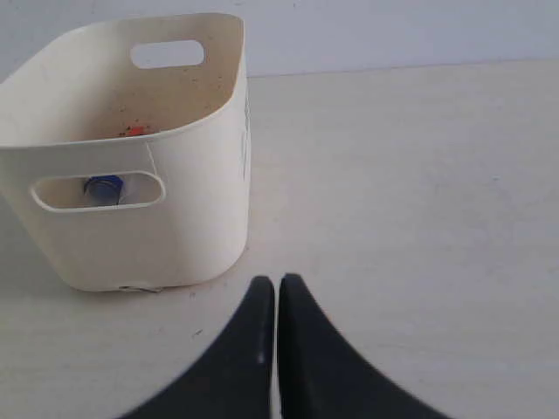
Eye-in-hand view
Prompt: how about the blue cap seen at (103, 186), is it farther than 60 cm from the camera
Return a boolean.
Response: False

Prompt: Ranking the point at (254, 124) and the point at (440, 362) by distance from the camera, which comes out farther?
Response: The point at (254, 124) is more distant.

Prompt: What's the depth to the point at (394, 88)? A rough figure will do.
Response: I'd say 59 cm.

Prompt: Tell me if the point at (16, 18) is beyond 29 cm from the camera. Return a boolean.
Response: True

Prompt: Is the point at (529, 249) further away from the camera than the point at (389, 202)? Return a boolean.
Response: False

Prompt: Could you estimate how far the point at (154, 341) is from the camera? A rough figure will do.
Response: Somewhere near 30 cm.

